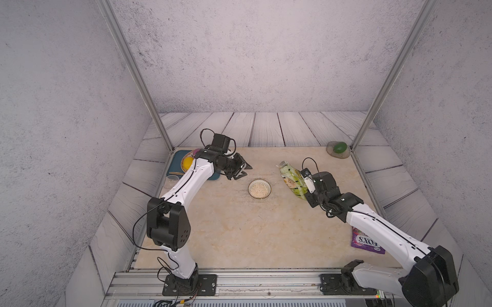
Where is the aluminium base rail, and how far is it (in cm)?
(235, 288), 74.0 cm
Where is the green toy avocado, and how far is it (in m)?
(339, 147), 1.171 m
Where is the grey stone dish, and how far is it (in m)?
(329, 147), 1.220 m
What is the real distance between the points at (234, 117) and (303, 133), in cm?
43.3
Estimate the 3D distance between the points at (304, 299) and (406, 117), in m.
0.870
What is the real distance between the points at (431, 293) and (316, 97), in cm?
86.5
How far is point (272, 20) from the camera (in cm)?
76.6
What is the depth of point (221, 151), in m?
0.688
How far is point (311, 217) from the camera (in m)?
0.937
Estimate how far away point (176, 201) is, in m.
0.486
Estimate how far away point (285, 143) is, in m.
1.265
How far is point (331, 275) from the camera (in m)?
0.764
